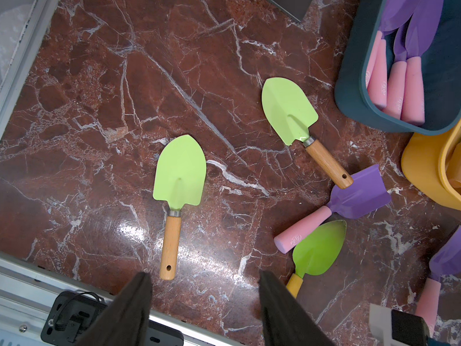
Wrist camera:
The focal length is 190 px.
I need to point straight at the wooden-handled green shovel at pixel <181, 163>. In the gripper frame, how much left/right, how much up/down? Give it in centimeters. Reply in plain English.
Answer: The sideways and vertical offset from the gripper's axis to the wooden-handled green shovel at pixel <181, 163> is 3.4 cm left and 3.1 cm down.
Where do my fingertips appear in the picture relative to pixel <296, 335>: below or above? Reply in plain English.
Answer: In the picture, the fingertips are above pixel <296, 335>.
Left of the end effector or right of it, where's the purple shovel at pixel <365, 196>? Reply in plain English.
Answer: To reach the purple shovel at pixel <365, 196>, the hand has to go right.
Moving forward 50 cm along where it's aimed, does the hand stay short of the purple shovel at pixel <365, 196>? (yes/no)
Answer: no
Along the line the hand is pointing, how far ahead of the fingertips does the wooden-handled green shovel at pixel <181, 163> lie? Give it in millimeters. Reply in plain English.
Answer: Measured along the approach axis, the fingertips are short of the wooden-handled green shovel at pixel <181, 163> by 199 mm.
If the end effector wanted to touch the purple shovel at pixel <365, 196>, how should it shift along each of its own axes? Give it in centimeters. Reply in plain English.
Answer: The hand-frame displacement from the fingertips to the purple shovel at pixel <365, 196> is 26.9 cm right, 9.1 cm down and 20.8 cm forward.
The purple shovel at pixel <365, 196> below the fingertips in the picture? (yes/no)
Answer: No.
